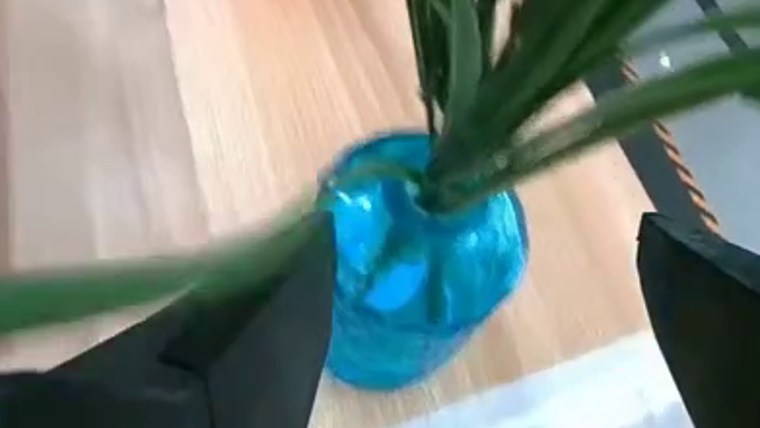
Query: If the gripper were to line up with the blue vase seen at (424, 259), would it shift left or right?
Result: Left
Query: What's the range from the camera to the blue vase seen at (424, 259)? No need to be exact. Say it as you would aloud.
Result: Seventeen centimetres
